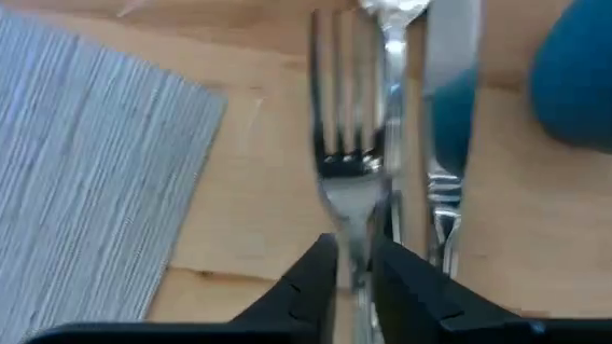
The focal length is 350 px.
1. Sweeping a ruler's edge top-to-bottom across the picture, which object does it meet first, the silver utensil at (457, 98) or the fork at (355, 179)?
the silver utensil
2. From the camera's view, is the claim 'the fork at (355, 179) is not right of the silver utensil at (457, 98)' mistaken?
no
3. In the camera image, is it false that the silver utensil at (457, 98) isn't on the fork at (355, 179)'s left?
no
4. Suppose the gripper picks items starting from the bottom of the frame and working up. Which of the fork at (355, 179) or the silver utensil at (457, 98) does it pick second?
the silver utensil
